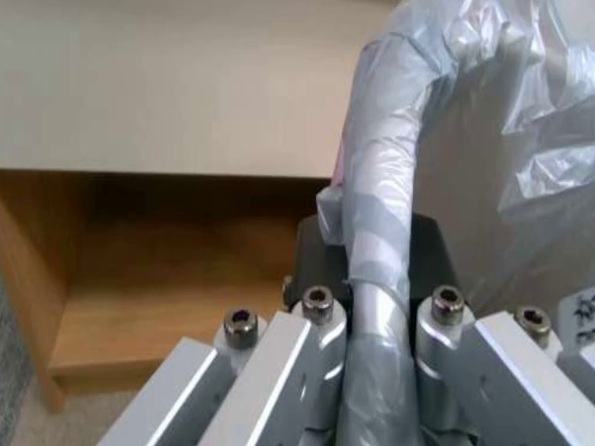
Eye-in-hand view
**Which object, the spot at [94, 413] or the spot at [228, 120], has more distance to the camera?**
the spot at [94, 413]

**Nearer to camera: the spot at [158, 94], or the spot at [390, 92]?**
the spot at [390, 92]

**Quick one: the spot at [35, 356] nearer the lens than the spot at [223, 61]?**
no

